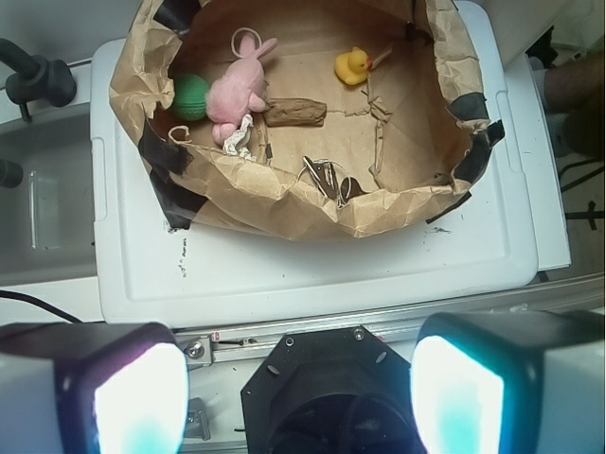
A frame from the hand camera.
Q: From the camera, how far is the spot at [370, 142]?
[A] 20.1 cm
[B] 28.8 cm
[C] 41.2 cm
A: [B] 28.8 cm
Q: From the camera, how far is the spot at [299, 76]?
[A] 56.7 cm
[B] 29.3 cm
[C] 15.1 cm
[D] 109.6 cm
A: [B] 29.3 cm
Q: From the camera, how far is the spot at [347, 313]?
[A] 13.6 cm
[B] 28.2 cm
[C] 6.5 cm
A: [B] 28.2 cm
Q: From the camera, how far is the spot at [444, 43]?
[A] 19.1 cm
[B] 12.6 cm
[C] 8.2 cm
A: [A] 19.1 cm
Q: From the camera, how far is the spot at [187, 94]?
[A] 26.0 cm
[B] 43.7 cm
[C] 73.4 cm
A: [A] 26.0 cm
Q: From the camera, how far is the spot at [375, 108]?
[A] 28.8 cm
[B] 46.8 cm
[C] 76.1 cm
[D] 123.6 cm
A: [A] 28.8 cm
